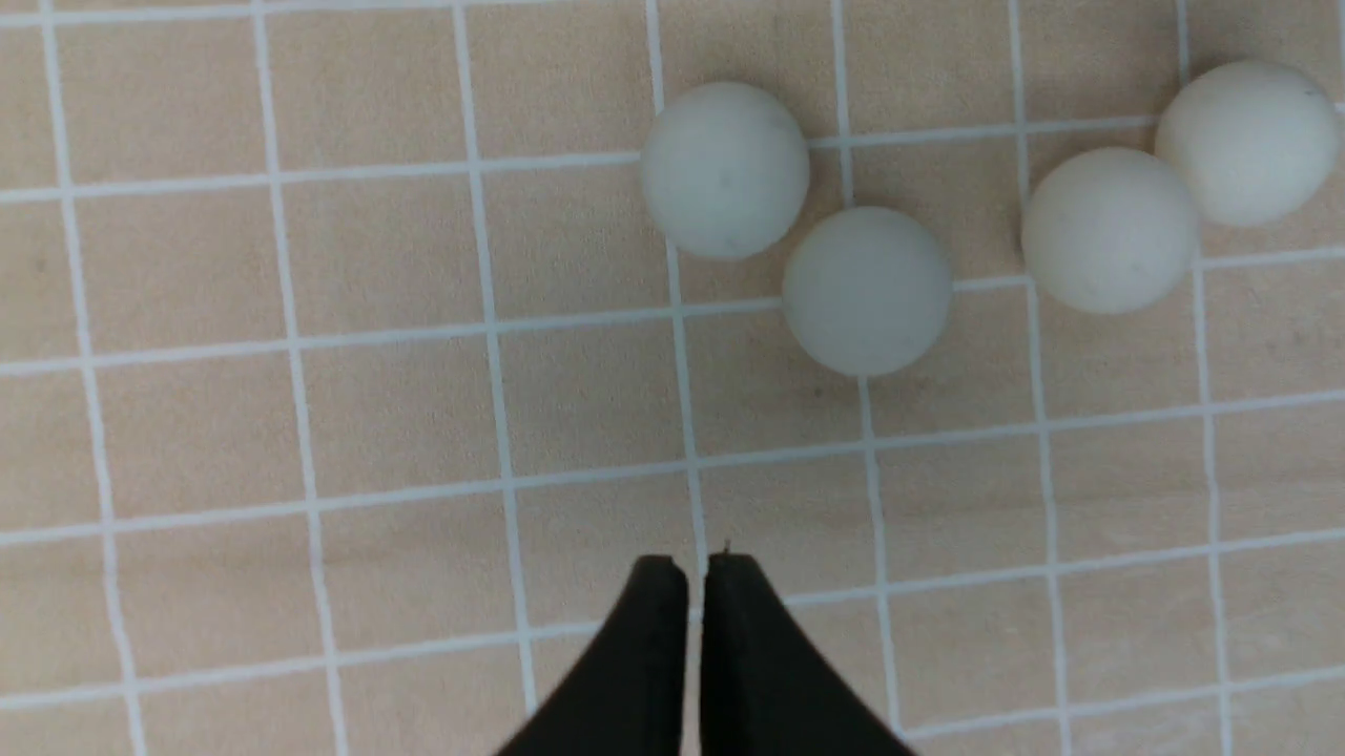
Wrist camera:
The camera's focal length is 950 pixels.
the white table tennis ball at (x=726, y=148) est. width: 3.8 cm.
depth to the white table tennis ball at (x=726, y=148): 20.6 cm.
